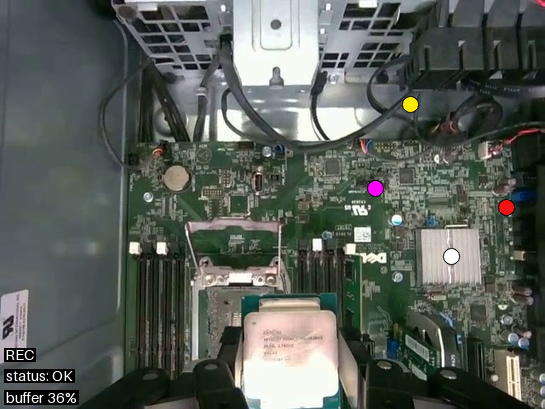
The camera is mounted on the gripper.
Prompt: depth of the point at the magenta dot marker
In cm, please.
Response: 26.5 cm.

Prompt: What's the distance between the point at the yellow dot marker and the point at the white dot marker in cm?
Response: 12.3 cm.

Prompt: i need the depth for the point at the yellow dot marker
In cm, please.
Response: 26.8 cm.

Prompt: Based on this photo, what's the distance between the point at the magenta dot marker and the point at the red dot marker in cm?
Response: 10.3 cm.

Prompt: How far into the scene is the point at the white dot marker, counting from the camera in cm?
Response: 25.1 cm.

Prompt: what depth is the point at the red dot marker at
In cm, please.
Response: 26.2 cm.

